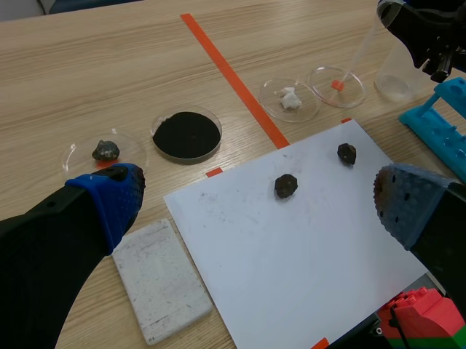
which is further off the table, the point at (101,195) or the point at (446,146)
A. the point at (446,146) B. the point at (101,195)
B
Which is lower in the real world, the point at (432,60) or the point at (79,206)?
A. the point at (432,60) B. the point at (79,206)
A
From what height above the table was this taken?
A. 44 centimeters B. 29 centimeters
B
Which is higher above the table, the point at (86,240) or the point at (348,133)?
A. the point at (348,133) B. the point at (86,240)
B
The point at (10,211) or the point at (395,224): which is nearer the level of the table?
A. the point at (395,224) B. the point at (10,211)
B
